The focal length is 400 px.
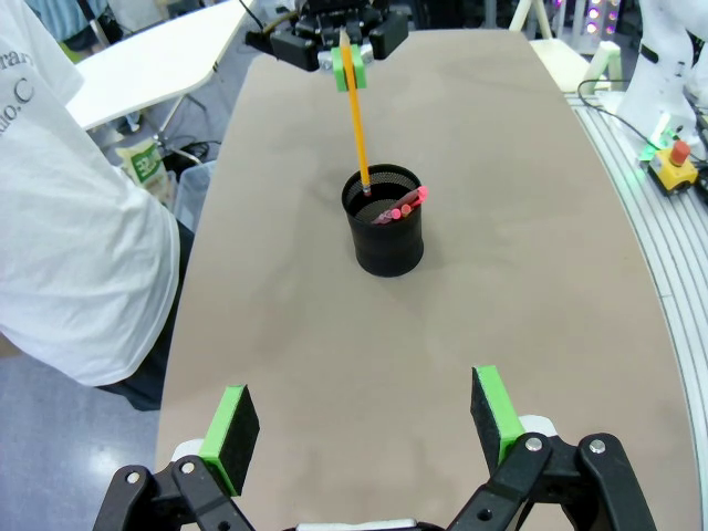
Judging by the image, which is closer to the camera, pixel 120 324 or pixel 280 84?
pixel 120 324

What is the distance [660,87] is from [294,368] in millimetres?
823

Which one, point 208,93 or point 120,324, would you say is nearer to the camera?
point 120,324

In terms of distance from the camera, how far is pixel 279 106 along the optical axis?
0.673 metres

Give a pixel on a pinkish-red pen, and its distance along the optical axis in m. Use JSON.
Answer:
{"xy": [401, 202], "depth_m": 0.373}

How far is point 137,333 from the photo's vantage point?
56.8 centimetres

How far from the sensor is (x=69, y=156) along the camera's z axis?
432mm

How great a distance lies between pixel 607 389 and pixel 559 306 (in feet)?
0.358

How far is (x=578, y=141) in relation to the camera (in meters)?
0.529

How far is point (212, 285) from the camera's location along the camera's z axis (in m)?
0.496

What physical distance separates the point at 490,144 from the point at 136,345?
631mm

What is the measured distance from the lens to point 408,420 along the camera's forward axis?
0.377m

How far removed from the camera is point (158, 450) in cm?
39.3

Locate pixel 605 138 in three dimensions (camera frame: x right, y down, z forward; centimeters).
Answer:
(53.2, -28.8, 70.1)

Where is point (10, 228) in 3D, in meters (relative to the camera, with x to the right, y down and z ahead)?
(-0.416, -0.056, 0.353)

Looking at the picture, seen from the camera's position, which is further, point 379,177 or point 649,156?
point 649,156

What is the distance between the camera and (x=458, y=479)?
0.339m

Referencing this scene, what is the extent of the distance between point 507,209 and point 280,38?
1.109 ft
